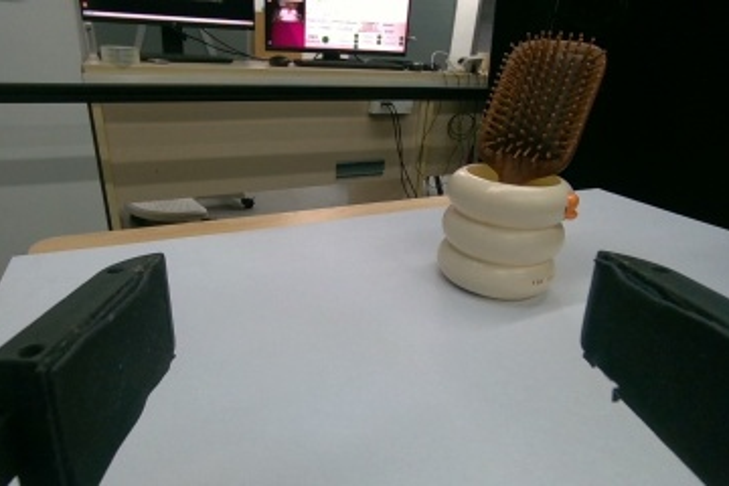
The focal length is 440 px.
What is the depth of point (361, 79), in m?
1.539
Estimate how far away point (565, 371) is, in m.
0.294
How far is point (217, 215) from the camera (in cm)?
220.7
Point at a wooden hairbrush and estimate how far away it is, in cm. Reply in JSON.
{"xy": [553, 69], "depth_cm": 37.4}
